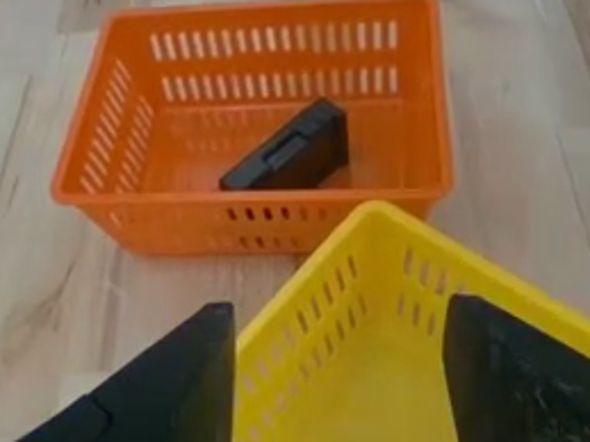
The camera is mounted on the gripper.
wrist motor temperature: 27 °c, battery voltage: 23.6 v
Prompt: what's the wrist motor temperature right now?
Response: the wrist motor is at 27 °c.

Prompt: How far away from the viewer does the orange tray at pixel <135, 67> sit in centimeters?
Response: 35.4 cm

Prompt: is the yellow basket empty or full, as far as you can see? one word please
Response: empty

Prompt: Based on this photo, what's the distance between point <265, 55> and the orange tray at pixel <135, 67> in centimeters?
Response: 6.3 cm

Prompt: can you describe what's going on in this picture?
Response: two plastic baskets with slotted sides sit on a pale, wood-look surface, an orange one at the back and a yellow one nearer the camera. a black, boxy object is inside the orange one. the dark gripper fingers show at the bottom, on either side of the yellow basket.

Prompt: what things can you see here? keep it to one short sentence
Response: an orange basket, a yellow basket, a black boxy object and two dark gripper fingers.

